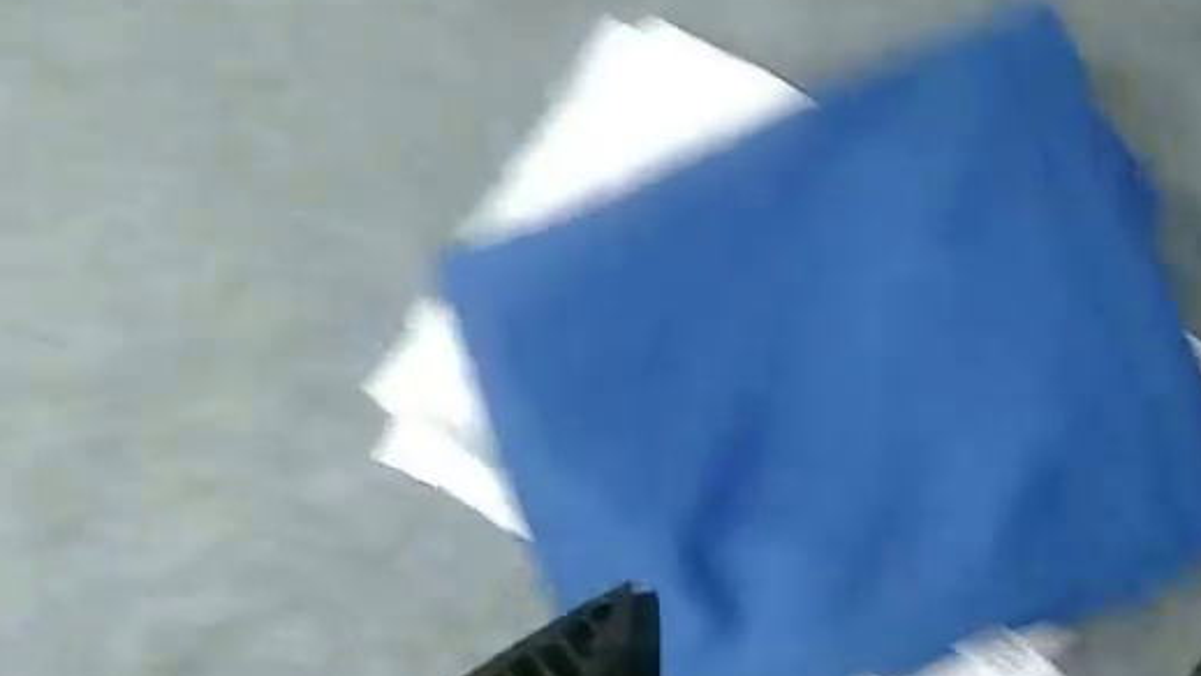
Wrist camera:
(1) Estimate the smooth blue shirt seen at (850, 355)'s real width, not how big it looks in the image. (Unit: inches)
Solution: 6 in
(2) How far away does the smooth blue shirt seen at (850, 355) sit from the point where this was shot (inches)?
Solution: 10 in
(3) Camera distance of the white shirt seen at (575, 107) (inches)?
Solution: 11 in
